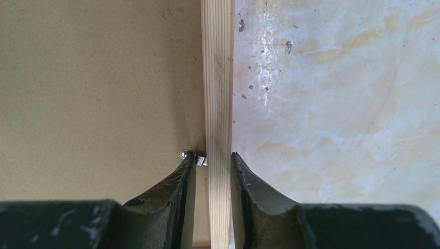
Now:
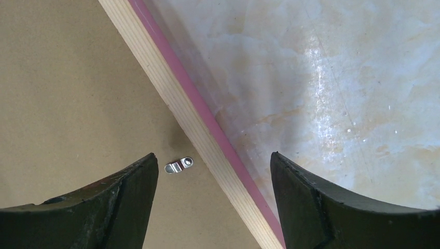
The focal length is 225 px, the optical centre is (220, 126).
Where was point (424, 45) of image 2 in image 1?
out of view
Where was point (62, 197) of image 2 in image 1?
on the gripper
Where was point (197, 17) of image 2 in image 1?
out of view
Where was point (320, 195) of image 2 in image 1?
on the gripper
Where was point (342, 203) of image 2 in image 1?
on the gripper
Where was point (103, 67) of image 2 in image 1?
out of view
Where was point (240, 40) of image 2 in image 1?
out of view
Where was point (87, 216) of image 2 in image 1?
on the gripper
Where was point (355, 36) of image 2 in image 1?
out of view
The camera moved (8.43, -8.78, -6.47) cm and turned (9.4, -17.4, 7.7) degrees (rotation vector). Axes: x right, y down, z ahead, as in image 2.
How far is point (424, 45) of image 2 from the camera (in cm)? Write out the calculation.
Same point in image 1: out of view, so can't triangulate
Depth ≈ 12.2 cm
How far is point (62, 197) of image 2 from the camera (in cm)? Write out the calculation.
Same point in image 1: it moves with the camera, so can't triangulate
Depth ≈ 7.8 cm
